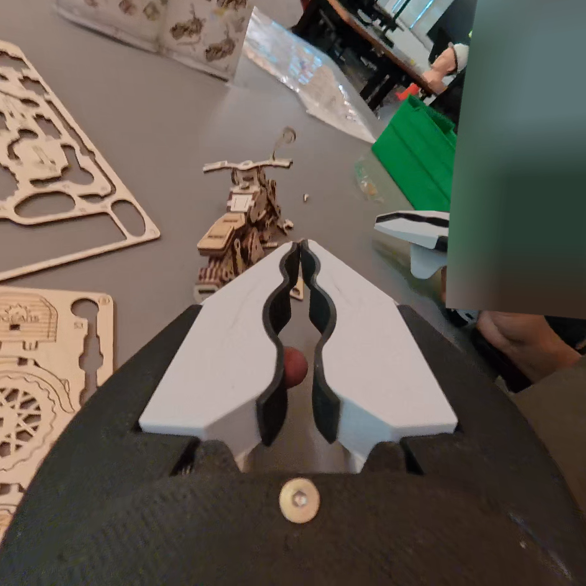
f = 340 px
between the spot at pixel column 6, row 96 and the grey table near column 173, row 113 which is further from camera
the grey table near column 173, row 113

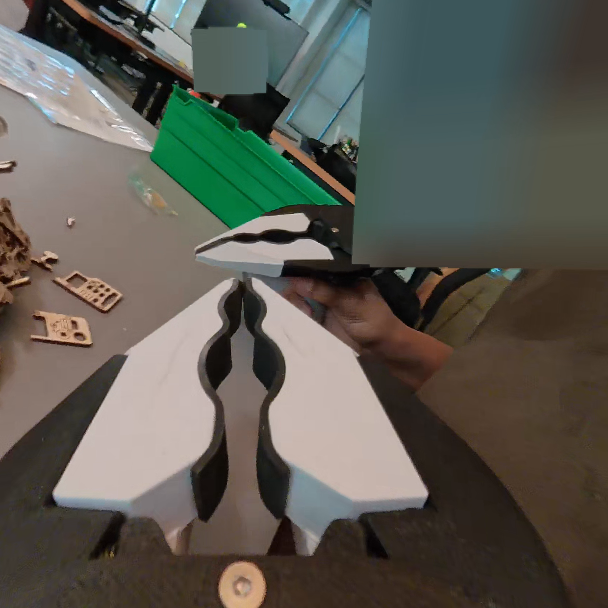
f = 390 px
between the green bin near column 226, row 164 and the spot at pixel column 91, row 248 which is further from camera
the green bin near column 226, row 164

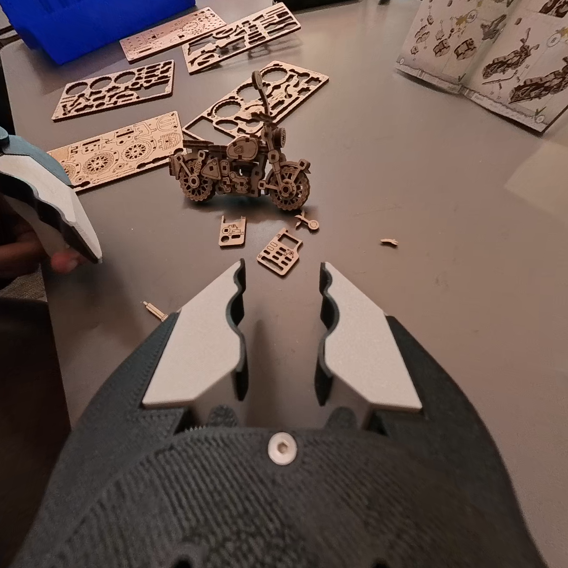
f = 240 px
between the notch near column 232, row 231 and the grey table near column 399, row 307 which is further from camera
the notch

